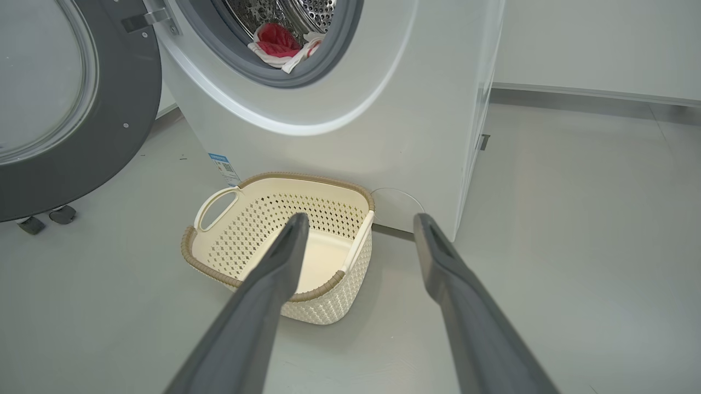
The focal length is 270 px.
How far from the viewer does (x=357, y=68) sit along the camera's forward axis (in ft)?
1.136

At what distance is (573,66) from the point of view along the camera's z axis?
25.33 inches

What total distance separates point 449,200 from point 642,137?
61.2 cm

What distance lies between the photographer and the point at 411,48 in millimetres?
291

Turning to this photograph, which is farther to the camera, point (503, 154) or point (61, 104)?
point (503, 154)

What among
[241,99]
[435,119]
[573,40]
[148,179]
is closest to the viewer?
[435,119]

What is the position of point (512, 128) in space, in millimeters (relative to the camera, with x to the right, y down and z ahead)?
(443, -242, 725)

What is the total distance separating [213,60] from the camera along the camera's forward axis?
0.442m

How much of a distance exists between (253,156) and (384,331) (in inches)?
15.87

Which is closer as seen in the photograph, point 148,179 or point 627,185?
point 627,185

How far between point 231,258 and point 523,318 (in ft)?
1.566

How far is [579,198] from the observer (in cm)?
51.4

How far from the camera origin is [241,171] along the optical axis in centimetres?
59.1

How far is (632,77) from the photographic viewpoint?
600mm

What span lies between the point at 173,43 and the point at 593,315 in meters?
0.765

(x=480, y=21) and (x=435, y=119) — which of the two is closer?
(x=480, y=21)

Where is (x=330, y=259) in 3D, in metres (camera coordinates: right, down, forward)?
(-0.036, 0.077, 0.500)

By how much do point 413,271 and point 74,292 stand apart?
0.700 metres

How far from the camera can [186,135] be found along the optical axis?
1.053 m

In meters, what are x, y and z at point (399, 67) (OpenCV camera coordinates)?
(0.057, -0.174, 0.310)

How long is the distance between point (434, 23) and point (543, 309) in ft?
1.304

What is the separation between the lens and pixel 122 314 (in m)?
0.491

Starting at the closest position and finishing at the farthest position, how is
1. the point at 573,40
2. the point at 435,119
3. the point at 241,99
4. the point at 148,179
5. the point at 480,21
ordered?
the point at 480,21
the point at 435,119
the point at 241,99
the point at 573,40
the point at 148,179
